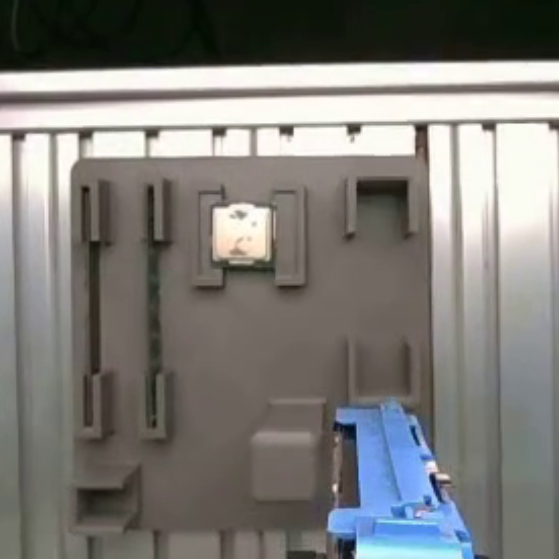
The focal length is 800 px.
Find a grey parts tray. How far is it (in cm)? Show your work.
Location: (254, 294)
Opposite edges: (251, 158), (251, 527)
Span in the image = 527 - 158 = 369 px
True span ~ 21.6 cm
Depth = focal length * true span / span in the image = 800 * 21.6 / 369 = 46.8 cm
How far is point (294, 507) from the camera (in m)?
0.47
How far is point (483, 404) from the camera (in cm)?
47.7
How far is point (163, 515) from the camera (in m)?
0.47
